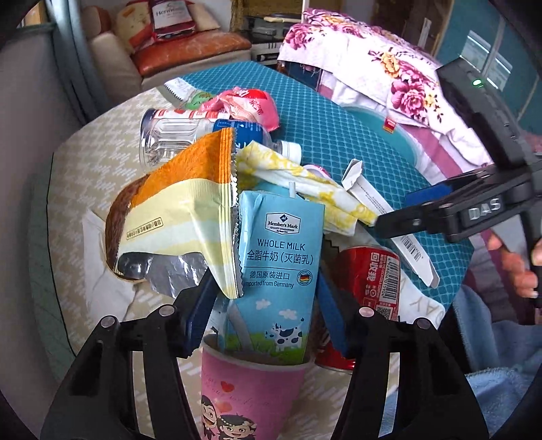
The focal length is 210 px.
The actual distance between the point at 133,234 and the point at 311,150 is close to 22.6 centimetres.
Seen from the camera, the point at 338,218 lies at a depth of 15.9 centimetres.
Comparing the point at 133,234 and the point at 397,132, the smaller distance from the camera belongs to the point at 133,234.
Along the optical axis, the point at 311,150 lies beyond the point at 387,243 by 6.0 centimetres.
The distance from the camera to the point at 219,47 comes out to 79.6 centimetres.
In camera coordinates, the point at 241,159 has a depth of 16.0 centimetres.
